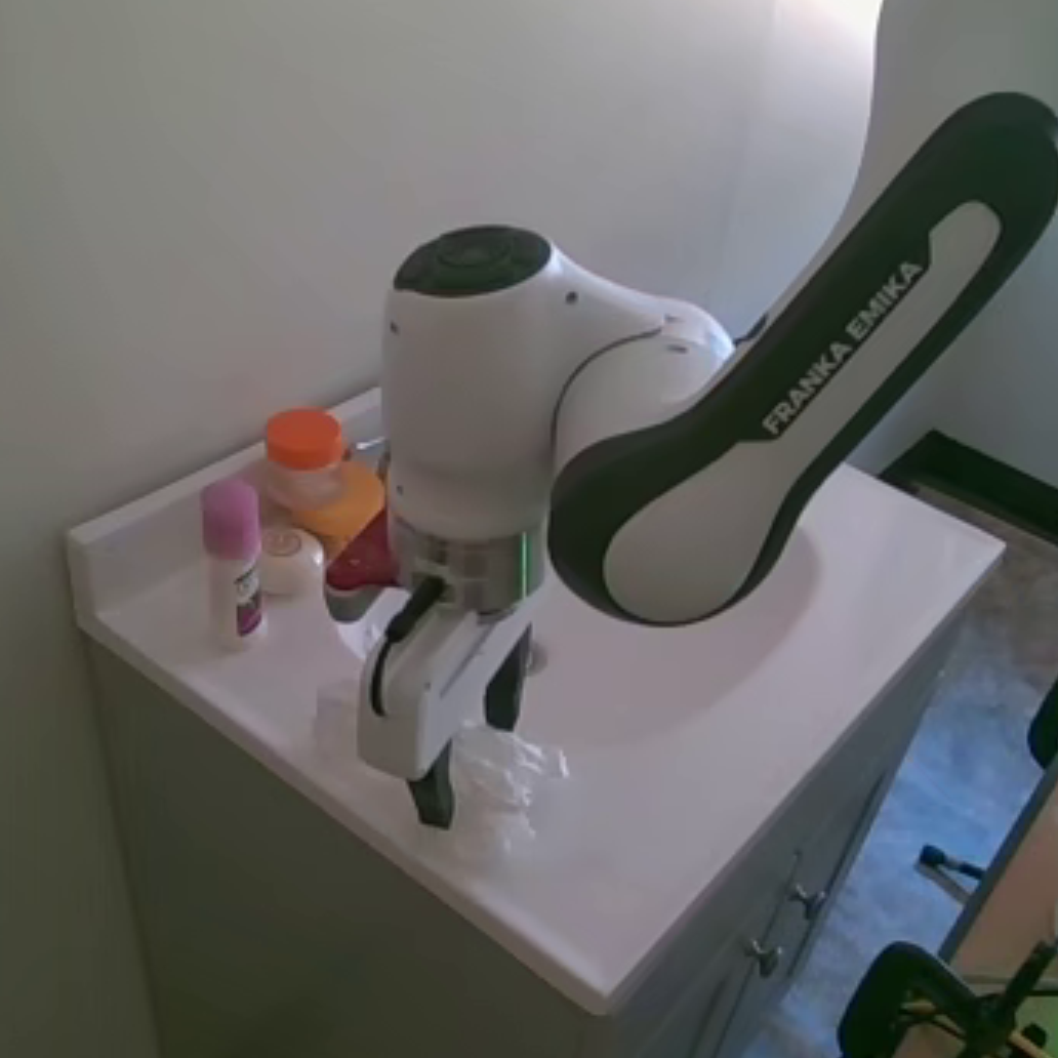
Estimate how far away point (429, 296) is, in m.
0.53
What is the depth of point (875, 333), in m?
0.46
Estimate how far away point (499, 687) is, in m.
0.78
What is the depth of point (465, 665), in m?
0.66
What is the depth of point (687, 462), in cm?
48.4
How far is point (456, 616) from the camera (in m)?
0.63
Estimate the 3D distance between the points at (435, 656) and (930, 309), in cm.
28.5
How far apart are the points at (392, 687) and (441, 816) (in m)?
0.16
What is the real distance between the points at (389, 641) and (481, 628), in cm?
8.7
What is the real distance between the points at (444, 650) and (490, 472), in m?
0.10
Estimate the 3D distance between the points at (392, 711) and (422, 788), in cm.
11.8
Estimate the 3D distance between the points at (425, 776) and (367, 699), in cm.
10.4
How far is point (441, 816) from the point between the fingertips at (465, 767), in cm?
5.0
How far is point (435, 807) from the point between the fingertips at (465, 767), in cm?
5.3
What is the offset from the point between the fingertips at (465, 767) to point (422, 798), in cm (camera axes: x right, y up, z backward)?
-2.2, -1.4, 5.0
